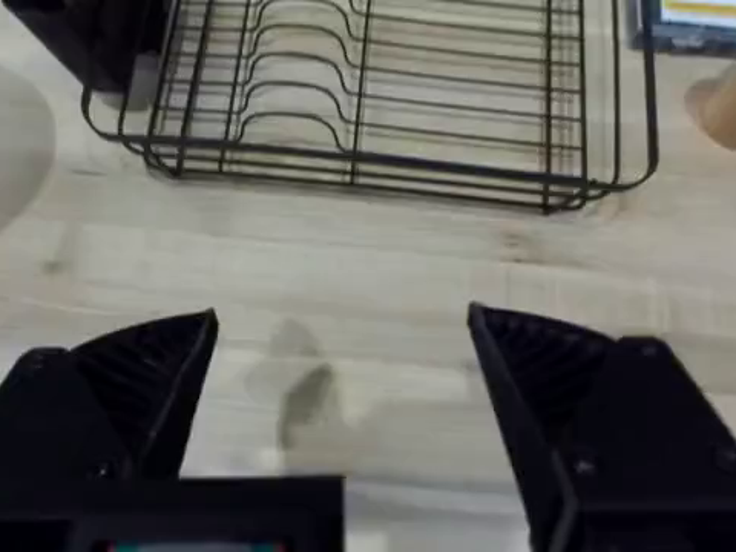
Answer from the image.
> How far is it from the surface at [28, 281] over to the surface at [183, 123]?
approximately 7.2 in
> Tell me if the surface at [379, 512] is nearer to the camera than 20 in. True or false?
true
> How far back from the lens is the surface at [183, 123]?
approximately 18.7 in
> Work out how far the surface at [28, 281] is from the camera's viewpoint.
approximately 17.2 in
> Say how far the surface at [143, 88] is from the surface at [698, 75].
approximately 19.7 in
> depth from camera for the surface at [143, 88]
approximately 19.1 in
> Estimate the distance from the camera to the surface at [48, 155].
approximately 18.3 in
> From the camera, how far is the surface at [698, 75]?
approximately 20.7 in
